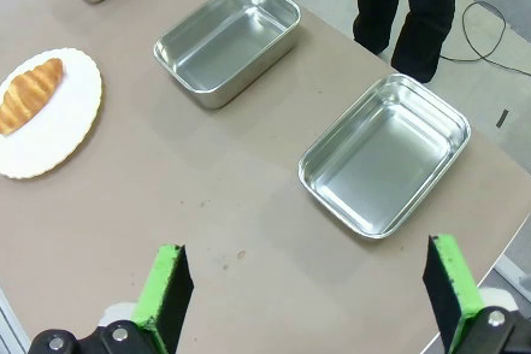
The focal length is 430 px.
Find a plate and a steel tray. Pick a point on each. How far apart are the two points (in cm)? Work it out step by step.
Plate: at (36, 147), depth ≈ 56.7 cm
Steel tray: at (393, 146), depth ≈ 53.0 cm
Gap in the image plane ≈ 49.9 cm
Depth gap = 56.7 − 53.0 = 3.7 cm
Straight-line distance = √(gap in the image plane² + depth gap²) = √(49.9² + 3.7²) = 50.0 cm
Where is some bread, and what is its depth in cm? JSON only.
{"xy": [31, 89], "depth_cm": 58.0}
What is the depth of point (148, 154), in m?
0.55
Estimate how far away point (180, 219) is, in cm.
50.8
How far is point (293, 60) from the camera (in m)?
0.60
